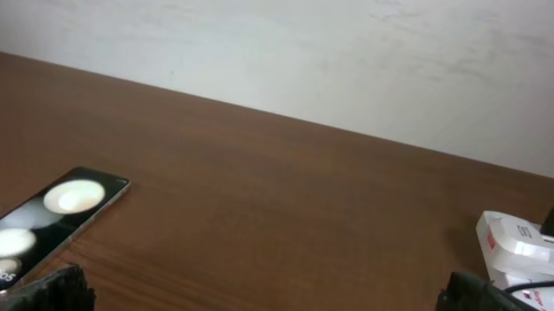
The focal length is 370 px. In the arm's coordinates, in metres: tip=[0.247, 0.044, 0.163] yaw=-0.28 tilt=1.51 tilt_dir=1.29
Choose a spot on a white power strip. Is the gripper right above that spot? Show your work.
White power strip: at (529, 257)
Going straight down, the gripper lands: below the picture
Error right in the picture ≈ 0.236 m
Error up in the picture ≈ 0.169 m
Picture right, in the arm's axes = (cos(yaw), sin(yaw)) = (cos(-0.28), sin(-0.28)) = (0.961, -0.276)
Picture up, in the arm's axes = (-sin(yaw), cos(yaw)) = (0.276, 0.961)
Move = error right × picture right + error up × picture up = 0.236 × (0.961, -0.276) + 0.169 × (0.276, 0.961) = (0.273, 0.097) m
Target = tip + move = (0.247, 0.044) + (0.273, 0.097) = (0.520, 0.141) m
Distance to move = √(0.273² + 0.097²) = 0.290 m
Lined up (within 0.02 m)? 0.290 ≥ 0.02, so no
